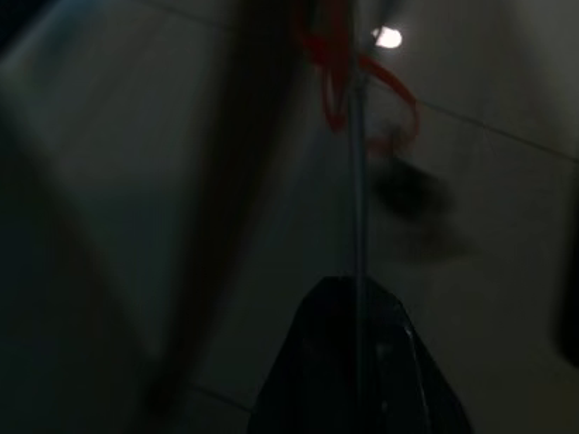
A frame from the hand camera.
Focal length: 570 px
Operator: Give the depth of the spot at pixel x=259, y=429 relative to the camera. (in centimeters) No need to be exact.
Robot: In camera coordinates, the spot at pixel x=259, y=429 has a depth of 8 centimeters.
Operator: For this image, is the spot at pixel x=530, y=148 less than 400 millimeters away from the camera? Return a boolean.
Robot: false
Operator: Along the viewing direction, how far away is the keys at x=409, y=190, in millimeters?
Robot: Along the camera's viewing axis, the keys at x=409, y=190 is 866 millimeters out.
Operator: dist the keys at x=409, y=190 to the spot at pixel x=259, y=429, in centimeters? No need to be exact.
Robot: The segment joining the keys at x=409, y=190 and the spot at pixel x=259, y=429 has a length of 81 centimeters.
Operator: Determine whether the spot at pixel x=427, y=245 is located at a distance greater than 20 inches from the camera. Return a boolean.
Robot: true
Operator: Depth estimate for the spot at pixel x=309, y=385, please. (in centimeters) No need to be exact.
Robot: The camera sees the spot at pixel x=309, y=385 at a depth of 8 centimeters.
